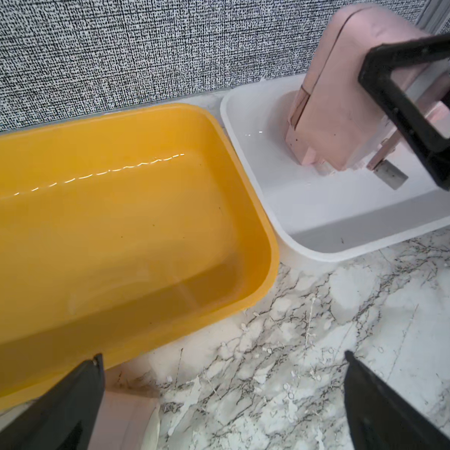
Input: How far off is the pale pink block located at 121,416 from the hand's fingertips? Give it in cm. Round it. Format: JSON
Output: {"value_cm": 11}
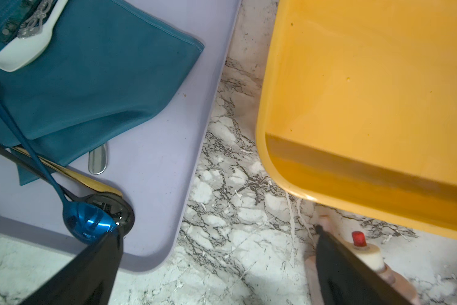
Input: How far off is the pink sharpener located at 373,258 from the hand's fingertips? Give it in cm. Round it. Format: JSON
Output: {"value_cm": 15}
